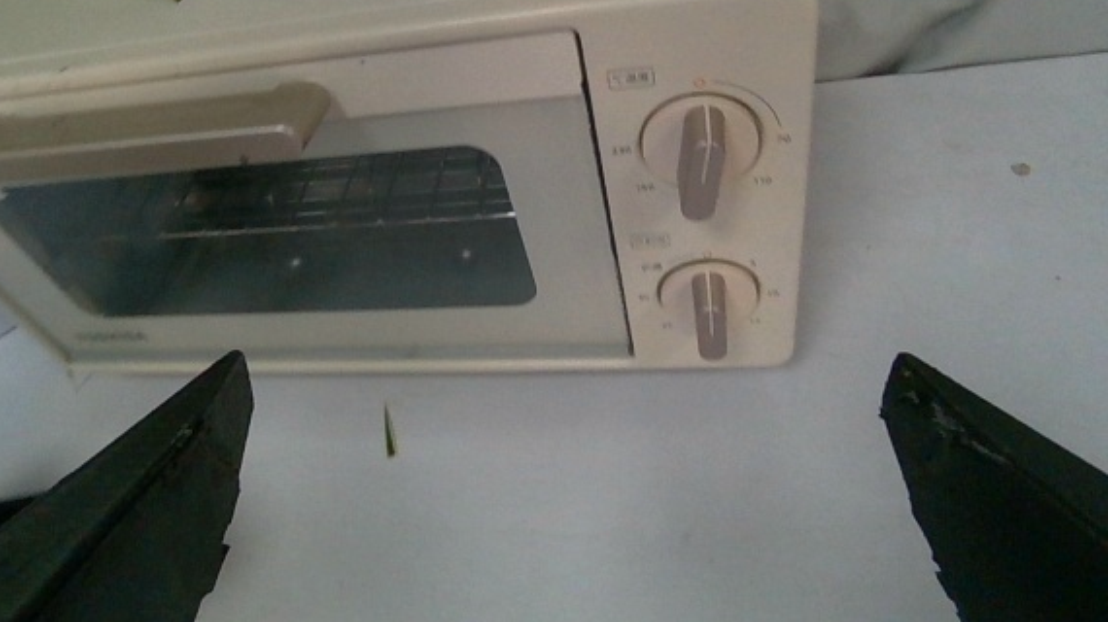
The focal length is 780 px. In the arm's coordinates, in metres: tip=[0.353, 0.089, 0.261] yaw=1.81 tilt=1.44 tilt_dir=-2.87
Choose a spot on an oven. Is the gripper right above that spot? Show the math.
Oven: pixel (352, 72)
Where the gripper would land: below the picture
Error right in the picture ≈ -0.056 m
Error up in the picture ≈ 0.140 m
Picture right, in the arm's axes = (cos(yaw), sin(yaw)) = (cos(1.81), sin(1.81)) = (-0.237, 0.972)
Picture up, in the arm's axes = (-sin(yaw), cos(yaw)) = (-0.972, -0.237)
Move = error right × picture right + error up × picture up = -0.056 × (-0.237, 0.972) + 0.140 × (-0.972, -0.237) = (-0.123, -0.088) m
Target = tip + move = (0.353, 0.089) + (-0.123, -0.088) = (0.230, 0.001) m
Distance to move = √((-0.123)² + (-0.088)²) = 0.151 m
Lined up (within 0.02 m)? 0.151 ≥ 0.02, so no
